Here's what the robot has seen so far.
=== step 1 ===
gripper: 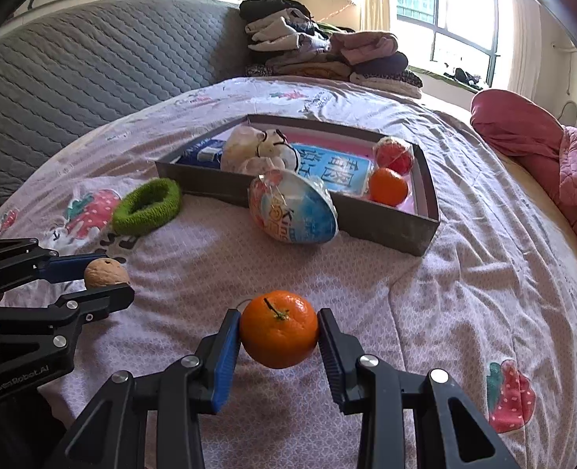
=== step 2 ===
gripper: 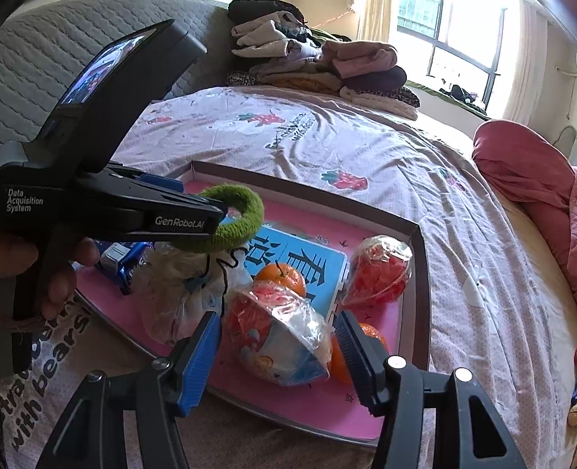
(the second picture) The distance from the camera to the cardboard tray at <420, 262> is 20.8 centimetres.
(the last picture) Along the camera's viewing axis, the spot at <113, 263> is 16.0 centimetres out.
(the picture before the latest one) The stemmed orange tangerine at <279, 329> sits 9.5 centimetres from the camera.
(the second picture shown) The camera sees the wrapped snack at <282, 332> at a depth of 10.5 centimetres.
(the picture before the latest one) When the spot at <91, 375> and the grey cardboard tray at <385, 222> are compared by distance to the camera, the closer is the spot at <91, 375>.
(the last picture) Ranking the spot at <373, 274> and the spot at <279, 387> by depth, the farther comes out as the spot at <373, 274>.
